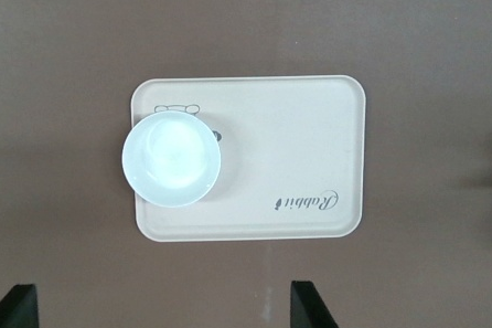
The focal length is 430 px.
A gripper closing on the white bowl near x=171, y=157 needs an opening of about 11.9 cm.
